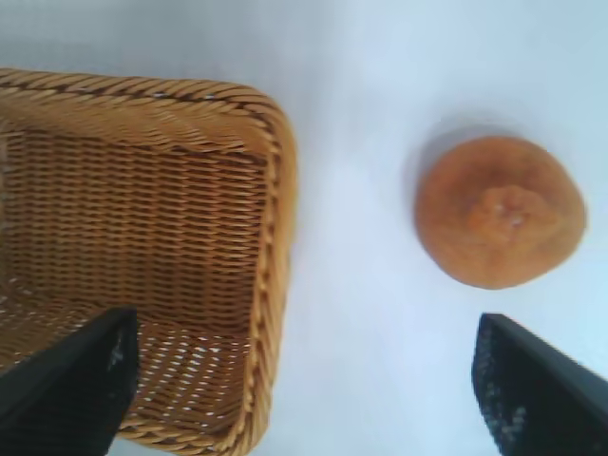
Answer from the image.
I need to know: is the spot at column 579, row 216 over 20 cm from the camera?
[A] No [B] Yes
B

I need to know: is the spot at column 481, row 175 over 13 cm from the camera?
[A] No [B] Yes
B

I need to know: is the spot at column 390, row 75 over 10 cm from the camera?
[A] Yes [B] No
A

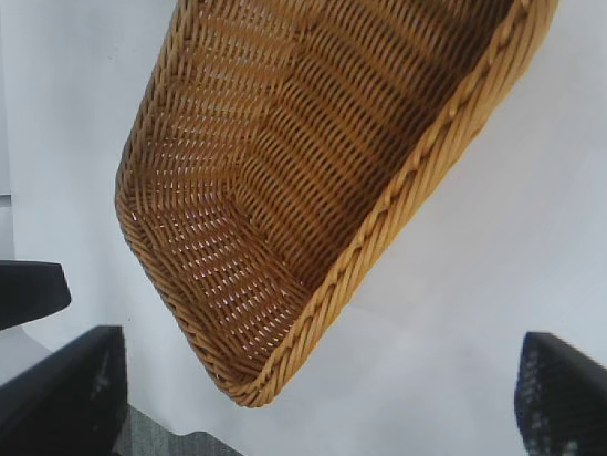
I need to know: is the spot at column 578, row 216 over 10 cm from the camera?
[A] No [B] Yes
B

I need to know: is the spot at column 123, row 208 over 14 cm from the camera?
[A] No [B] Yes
B

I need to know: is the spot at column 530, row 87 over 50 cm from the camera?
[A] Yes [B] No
B

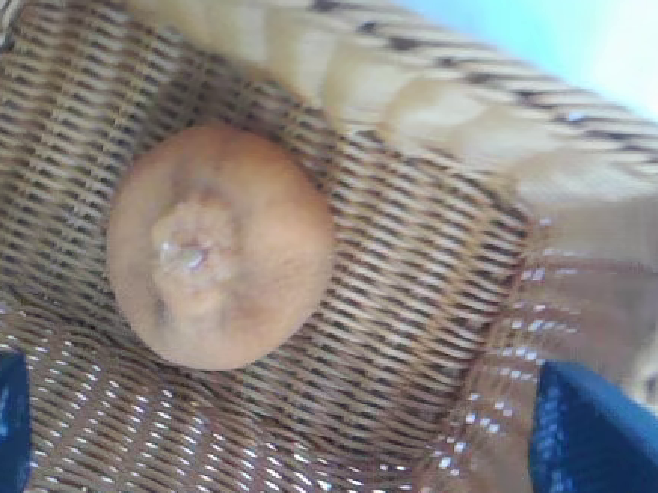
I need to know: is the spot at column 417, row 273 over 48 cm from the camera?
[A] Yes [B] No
B

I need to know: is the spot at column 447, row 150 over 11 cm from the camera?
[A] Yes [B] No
A

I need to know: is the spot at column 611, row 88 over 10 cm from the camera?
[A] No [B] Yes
B

